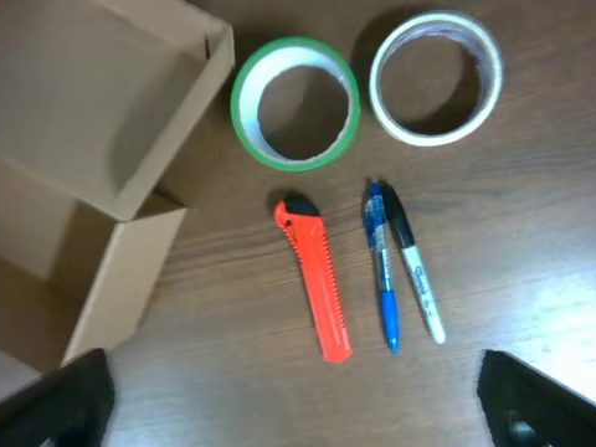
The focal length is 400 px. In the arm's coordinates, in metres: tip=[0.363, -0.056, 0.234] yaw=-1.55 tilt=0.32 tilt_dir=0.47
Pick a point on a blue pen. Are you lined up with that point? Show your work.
Blue pen: at (375, 210)
Where the gripper would land: (342, 222)
Error right in the picture ≈ 0.026 m
Error up in the picture ≈ 0.011 m
Picture right, in the arm's axes = (cos(yaw), sin(yaw)) = (cos(-1.55), sin(-1.55)) = (0.021, -1.000)
Picture up, in the arm's axes = (-sin(yaw), cos(yaw)) = (1.000, 0.021)
Move = error right * picture right + error up * picture up = 0.026 * (0.021, -1.000) + 0.011 * (1.000, 0.021) = (0.012, -0.026) m
New position = tip + move = (0.363, -0.056) + (0.012, -0.026) = (0.375, -0.082) m
Distance to move = sqrt(0.012^2 + (-0.026)^2) = 0.029 m
Lined up (within 0.02 m)? 0.029 >= 0.02, so no
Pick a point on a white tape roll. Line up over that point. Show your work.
White tape roll: at (445, 24)
Where the gripper would land: (342, 222)
Error right in the picture ≈ 0.070 m
Error up in the picture ≈ 0.146 m
Picture right, in the arm's axes = (cos(yaw), sin(yaw)) = (cos(-1.55), sin(-1.55)) = (0.021, -1.000)
Picture up, in the arm's axes = (-sin(yaw), cos(yaw)) = (1.000, 0.021)
Move = error right * picture right + error up * picture up = 0.070 * (0.021, -1.000) + 0.146 * (1.000, 0.021) = (0.147, -0.067) m
New position = tip + move = (0.363, -0.056) + (0.147, -0.067) = (0.510, -0.123) m
Distance to move = sqrt(0.147^2 + (-0.067)^2) = 0.162 m
Already lined up (within 0.02 m)? 0.162 >= 0.02, so no
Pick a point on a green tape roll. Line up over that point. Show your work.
Green tape roll: at (291, 54)
Where the gripper would land: (342, 222)
Error right in the picture ≈ -0.037 m
Error up in the picture ≈ 0.126 m
Picture right, in the arm's axes = (cos(yaw), sin(yaw)) = (cos(-1.55), sin(-1.55)) = (0.021, -1.000)
Picture up, in the arm's axes = (-sin(yaw), cos(yaw)) = (1.000, 0.021)
Move = error right * picture right + error up * picture up = -0.037 * (0.021, -1.000) + 0.126 * (1.000, 0.021) = (0.125, 0.040) m
New position = tip + move = (0.363, -0.056) + (0.125, 0.040) = (0.488, -0.016) m
Distance to move = sqrt(0.125^2 + 0.040^2) = 0.131 m
Already lined up (within 0.02 m)? 0.131 >= 0.02, so no
